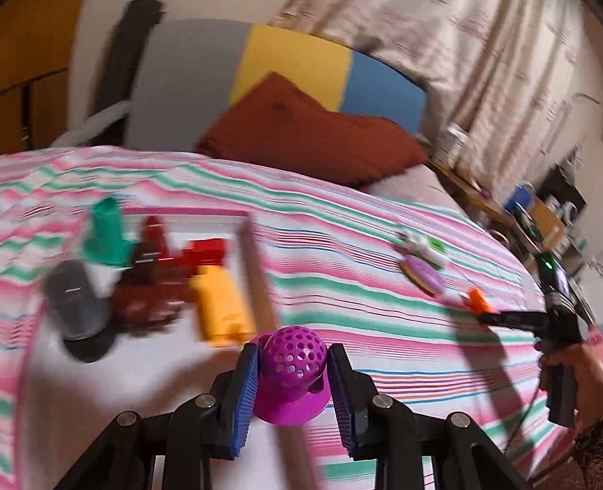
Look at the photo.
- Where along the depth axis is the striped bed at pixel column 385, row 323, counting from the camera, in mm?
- Around 262 mm.
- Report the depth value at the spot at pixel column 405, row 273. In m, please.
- Around 0.349 m.
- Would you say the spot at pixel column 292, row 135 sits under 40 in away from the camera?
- Yes.
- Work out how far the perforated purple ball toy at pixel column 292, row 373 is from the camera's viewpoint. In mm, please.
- Around 96 mm.
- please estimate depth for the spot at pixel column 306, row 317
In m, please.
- Around 0.238 m.
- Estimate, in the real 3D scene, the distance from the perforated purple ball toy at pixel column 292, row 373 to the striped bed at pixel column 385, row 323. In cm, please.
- Around 19.3 cm.
